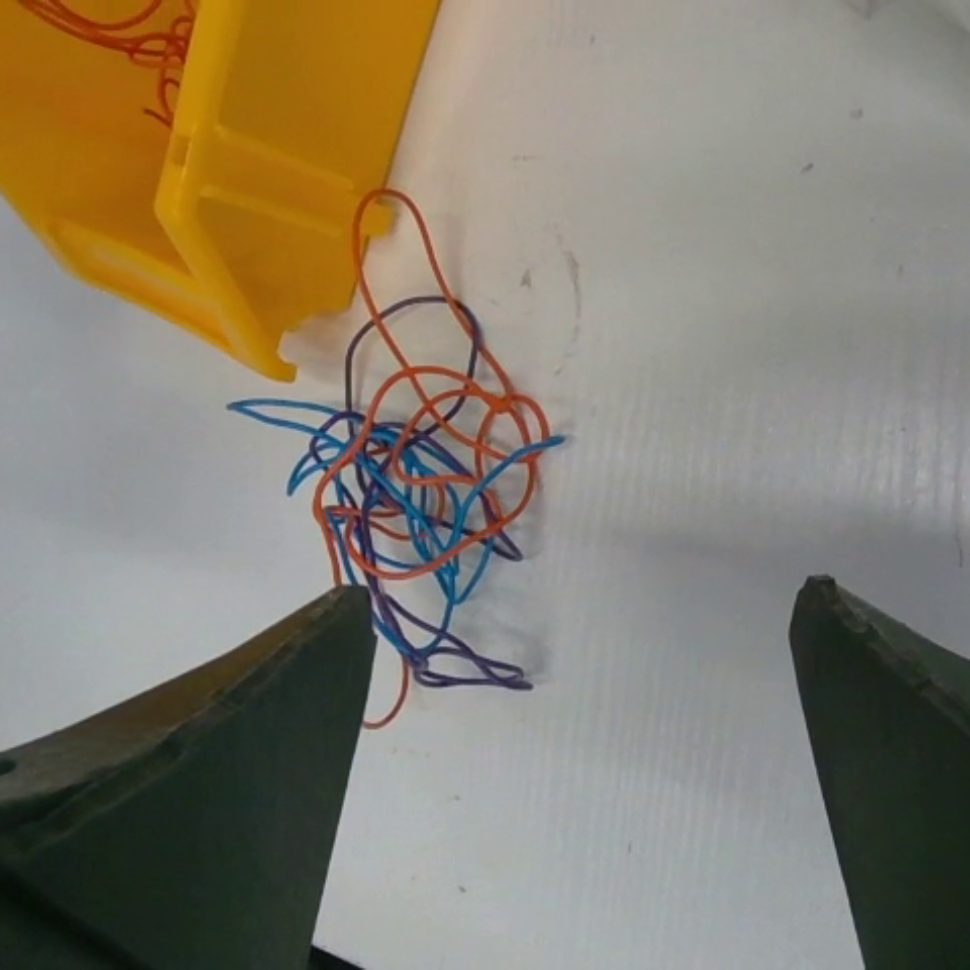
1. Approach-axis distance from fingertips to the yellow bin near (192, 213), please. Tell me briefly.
Looks like 113 mm.
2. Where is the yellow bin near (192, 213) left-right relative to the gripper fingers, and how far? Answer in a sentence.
That's 99 mm left.
